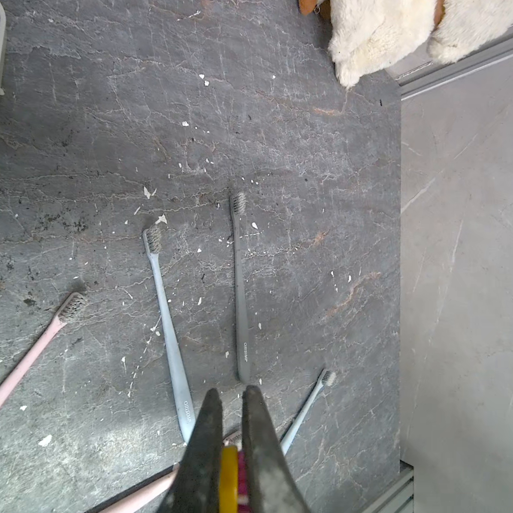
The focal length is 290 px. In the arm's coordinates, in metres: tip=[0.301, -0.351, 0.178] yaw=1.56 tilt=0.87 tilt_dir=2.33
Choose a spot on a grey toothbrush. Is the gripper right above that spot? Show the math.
Grey toothbrush: pixel (238, 199)
Spot straight below the gripper: (94, 333)
Gap right in the image: about 0.127 m
Gap up in the image: about 0.112 m
Image right, in the arm's axes = (cos(yaw), sin(yaw)) = (cos(1.56), sin(1.56)) = (0.011, 1.000)
Image up, in the arm's axes = (-sin(yaw), cos(yaw)) = (-1.000, 0.011)
Move = gap right * image right + gap up * image up = 0.127 * (0.011, 1.000) + 0.112 * (-1.000, 0.011) = (-0.111, 0.128) m
New position = tip + move = (0.301, -0.351) + (-0.111, 0.128) = (0.190, -0.223) m
Distance to move = sqrt((-0.111)^2 + 0.128^2) = 0.169 m
Lined up (within 0.02 m)? 0.169 >= 0.02, so no
